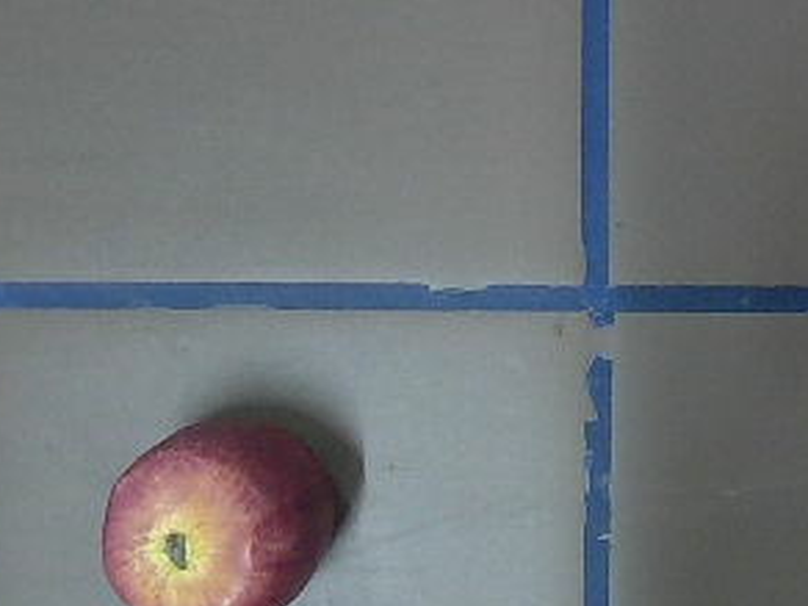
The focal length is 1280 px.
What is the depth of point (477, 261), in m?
0.476
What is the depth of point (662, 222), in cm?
47.3
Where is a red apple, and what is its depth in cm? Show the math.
Pixel: (222, 521)
Endpoints: (147, 454), (292, 599)
Apparent size = √((292 - 147)² + (599 - 454)²) = 205 px
Actual size ≈ 6.8 cm
Distance = focal length × actual size / apparent size = 1280 × 6.8 / 205 = 42.5 cm
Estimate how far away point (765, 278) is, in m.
0.476
